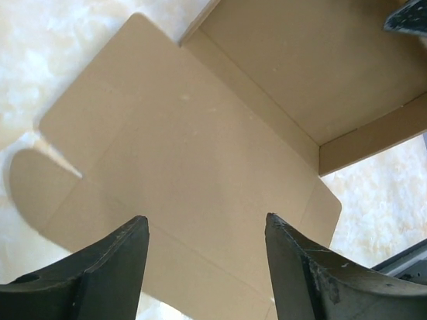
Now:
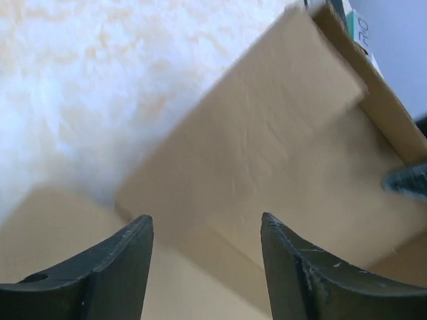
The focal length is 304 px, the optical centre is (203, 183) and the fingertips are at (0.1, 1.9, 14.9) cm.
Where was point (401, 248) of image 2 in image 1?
[407, 102]
